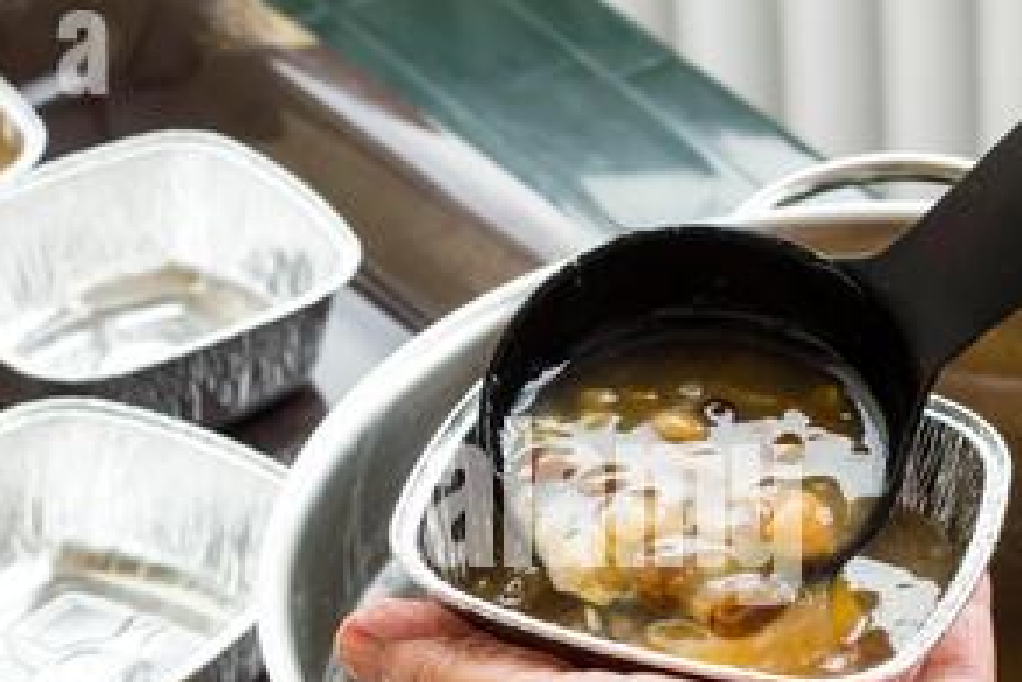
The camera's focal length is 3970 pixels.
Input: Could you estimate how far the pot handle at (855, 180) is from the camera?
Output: Depth: 105.0 cm.
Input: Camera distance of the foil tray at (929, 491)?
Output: Maybe 95.4 cm.
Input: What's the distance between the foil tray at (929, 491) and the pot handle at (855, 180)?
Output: Just about 12.8 cm.
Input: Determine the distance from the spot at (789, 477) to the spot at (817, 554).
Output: My estimate is 2.6 cm.
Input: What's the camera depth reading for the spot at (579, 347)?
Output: Roughly 97.9 cm from the viewpoint.
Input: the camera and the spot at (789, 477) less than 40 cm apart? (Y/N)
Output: N
